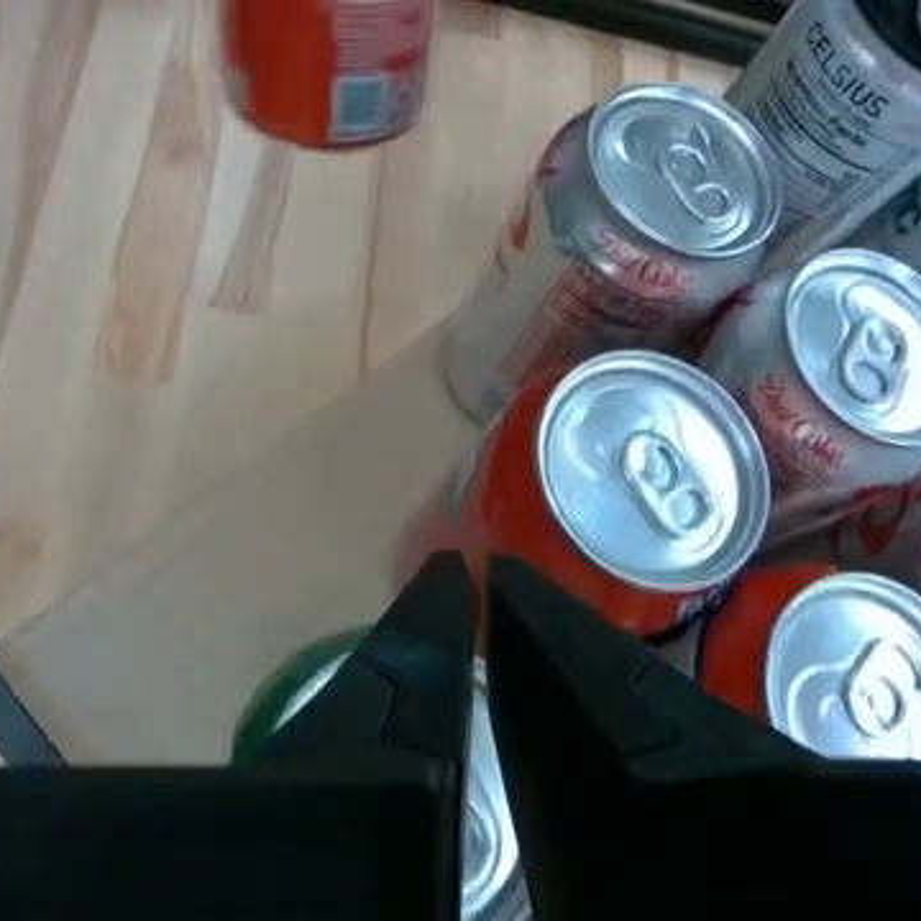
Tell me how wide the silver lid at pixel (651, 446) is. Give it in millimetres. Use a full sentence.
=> The estimated width of the silver lid at pixel (651, 446) is 53 mm.
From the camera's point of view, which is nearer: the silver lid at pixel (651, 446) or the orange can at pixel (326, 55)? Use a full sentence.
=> Of the orange can at pixel (326, 55) and the silver lid at pixel (651, 446), the one nearer the lens is the silver lid.
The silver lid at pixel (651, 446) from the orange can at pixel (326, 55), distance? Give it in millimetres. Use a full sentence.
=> The straight-line distance between the silver lid at pixel (651, 446) and the orange can at pixel (326, 55) is 138 mm.
